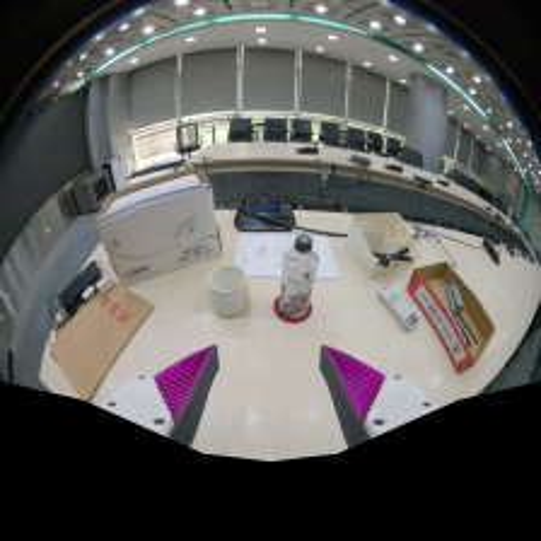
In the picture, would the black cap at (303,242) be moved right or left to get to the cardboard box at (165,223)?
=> left
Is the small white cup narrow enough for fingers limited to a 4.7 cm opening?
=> No
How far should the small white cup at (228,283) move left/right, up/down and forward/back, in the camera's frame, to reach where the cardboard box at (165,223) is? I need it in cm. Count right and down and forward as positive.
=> [-15.4, -14.6, -3.8]
